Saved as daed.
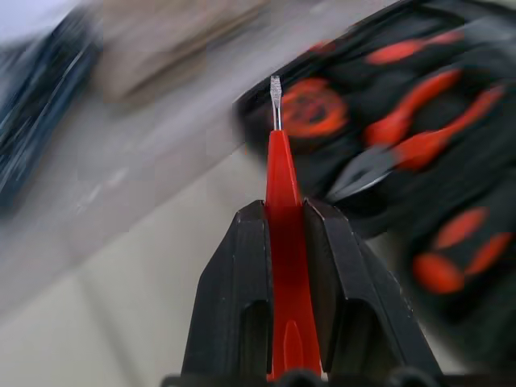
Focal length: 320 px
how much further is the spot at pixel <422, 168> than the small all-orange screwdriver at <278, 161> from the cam roughly 10.4 cm
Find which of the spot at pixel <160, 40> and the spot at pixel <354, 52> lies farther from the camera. the spot at pixel <160, 40>
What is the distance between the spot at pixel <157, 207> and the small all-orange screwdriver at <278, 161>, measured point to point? roughly 16.4 cm
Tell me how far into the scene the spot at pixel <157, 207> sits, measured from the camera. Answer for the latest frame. roughly 24.2 cm
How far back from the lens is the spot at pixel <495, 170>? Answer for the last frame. roughly 20.0 cm
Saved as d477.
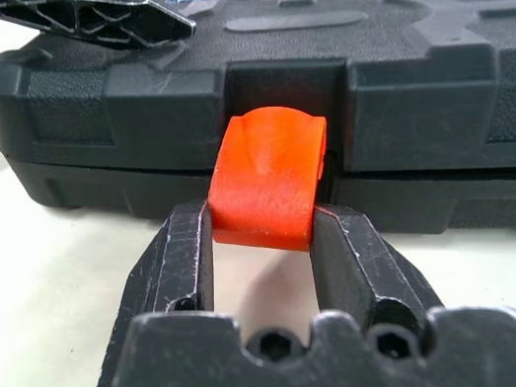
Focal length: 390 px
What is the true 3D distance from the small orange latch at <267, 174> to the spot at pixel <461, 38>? roughly 6.5 cm
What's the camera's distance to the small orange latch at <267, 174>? roughly 10.1 cm
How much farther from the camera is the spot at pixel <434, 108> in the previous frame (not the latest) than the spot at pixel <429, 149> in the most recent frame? 12.5 cm
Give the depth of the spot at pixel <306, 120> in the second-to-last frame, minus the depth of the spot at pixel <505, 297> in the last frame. 11.5 cm
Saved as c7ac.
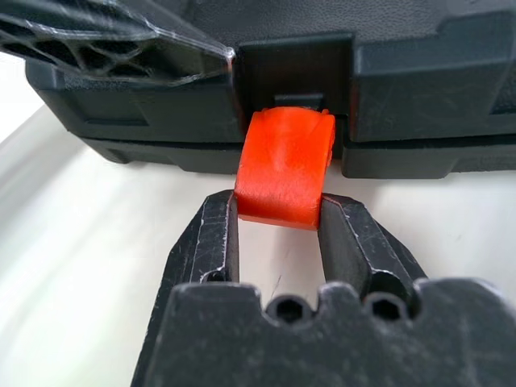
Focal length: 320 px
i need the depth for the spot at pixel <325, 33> roughly 8.7 cm
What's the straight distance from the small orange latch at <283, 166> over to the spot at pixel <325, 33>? roughly 3.9 cm
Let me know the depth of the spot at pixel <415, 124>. roughly 9.3 cm
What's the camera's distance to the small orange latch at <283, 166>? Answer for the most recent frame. roughly 9.9 cm
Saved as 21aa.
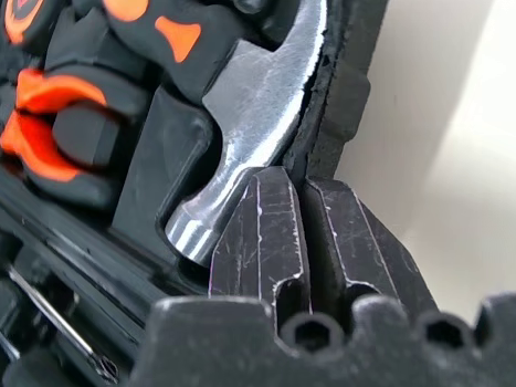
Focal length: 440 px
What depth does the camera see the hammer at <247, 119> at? roughly 11.0 cm
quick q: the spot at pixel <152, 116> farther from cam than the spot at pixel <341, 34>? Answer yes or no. yes
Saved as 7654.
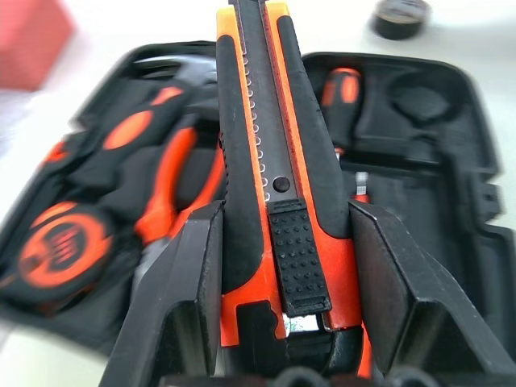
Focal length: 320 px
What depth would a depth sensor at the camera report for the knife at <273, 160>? roughly 10.4 cm
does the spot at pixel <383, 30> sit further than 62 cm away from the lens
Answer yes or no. no
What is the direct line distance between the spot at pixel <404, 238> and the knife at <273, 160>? roughly 4.8 cm
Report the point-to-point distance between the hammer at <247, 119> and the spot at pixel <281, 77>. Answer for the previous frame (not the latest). roughly 1.4 cm
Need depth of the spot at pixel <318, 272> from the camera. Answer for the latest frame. roughly 8.1 cm
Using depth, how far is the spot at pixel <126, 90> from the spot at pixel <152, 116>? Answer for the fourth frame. roughly 2.1 cm
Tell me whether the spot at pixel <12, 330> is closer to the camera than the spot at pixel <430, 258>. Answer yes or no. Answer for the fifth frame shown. no
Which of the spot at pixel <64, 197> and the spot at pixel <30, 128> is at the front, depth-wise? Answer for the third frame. the spot at pixel <64, 197>
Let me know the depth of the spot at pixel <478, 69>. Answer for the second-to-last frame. roughly 12.4 cm
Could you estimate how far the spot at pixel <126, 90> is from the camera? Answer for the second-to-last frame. roughly 16.5 cm
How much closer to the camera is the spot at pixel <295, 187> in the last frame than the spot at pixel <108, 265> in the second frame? 3.8 cm
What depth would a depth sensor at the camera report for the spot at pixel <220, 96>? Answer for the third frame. roughly 9.6 cm
